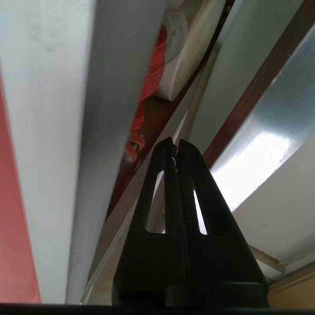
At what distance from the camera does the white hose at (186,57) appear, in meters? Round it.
0.48 m or so.
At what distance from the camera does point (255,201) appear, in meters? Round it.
1.08 m or so.
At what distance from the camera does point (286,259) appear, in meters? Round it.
1.20 m or so.
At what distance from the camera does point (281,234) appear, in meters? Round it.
1.13 m or so.
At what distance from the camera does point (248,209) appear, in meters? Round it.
1.12 m or so.
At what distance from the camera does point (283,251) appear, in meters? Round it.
1.19 m or so.
